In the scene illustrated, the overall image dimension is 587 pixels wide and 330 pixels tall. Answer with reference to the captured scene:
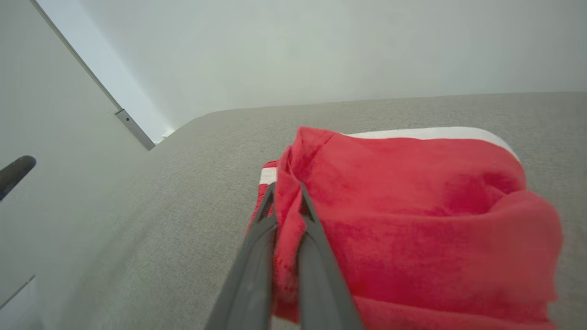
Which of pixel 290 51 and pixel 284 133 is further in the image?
pixel 290 51

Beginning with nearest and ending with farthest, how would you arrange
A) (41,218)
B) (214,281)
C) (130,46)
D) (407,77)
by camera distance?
(214,281) < (407,77) < (41,218) < (130,46)

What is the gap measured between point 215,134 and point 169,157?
11.4 centimetres

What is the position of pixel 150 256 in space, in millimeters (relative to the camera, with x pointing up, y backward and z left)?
(-90, -267, 172)

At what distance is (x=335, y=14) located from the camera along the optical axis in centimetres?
42.5

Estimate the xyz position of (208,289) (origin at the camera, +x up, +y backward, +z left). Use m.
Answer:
(-0.097, -0.202, 0.077)

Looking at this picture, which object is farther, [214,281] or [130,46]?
[130,46]

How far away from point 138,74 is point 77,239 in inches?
28.79

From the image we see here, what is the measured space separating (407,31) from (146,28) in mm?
760

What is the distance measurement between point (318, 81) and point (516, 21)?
0.35 meters

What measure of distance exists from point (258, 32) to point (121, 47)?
0.64m

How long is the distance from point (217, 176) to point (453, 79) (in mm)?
445

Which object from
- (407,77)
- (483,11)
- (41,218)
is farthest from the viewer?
(41,218)

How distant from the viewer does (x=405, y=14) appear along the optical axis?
14.68 inches

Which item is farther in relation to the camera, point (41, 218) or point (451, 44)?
point (41, 218)

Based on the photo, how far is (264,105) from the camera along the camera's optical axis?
0.66 m

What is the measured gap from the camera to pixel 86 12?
0.69 meters

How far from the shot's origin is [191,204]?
311mm

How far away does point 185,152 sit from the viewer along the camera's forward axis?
48.0 cm

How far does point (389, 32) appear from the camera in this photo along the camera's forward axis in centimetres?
40.1

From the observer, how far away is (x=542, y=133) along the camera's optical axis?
207mm

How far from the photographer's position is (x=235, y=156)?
375mm

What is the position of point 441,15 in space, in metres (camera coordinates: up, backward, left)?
(0.269, -0.350, -0.240)
